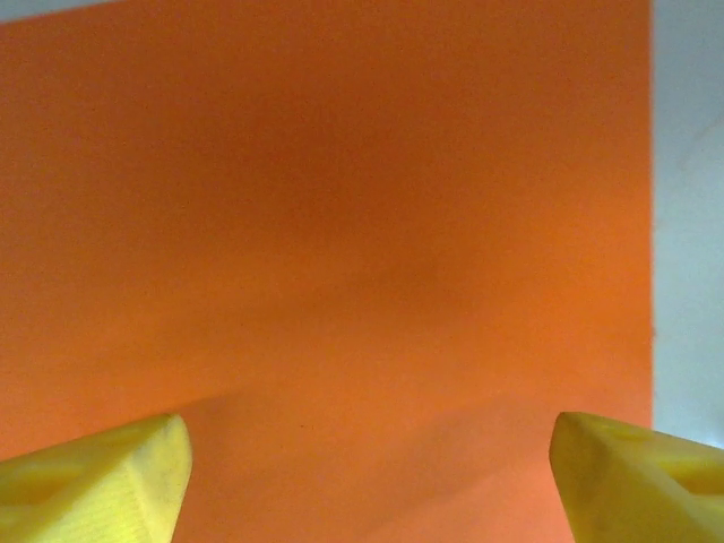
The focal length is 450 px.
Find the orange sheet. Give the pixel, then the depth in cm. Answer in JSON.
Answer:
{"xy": [339, 250], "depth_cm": 11.1}

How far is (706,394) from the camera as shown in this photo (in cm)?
14.7

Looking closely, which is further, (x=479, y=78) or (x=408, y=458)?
(x=408, y=458)

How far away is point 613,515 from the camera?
0.236ft

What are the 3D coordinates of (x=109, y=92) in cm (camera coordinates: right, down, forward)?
(-5.3, -3.7, 9.2)

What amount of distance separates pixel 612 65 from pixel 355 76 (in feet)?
0.207

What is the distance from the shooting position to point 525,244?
0.119 meters

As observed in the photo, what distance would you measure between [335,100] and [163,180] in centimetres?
4.3

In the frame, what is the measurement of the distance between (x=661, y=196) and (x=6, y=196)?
0.161 metres

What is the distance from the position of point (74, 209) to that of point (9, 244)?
1.7 cm

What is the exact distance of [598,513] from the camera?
0.077 metres

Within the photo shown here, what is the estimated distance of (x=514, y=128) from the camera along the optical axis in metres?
0.108

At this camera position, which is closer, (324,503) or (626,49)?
(626,49)

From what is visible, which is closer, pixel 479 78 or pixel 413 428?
pixel 479 78

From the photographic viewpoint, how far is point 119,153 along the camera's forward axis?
0.096 m

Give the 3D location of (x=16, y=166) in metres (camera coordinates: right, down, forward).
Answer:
(-0.074, -0.022, 0.094)

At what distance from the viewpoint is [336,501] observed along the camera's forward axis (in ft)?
0.445

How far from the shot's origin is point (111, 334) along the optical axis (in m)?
0.108
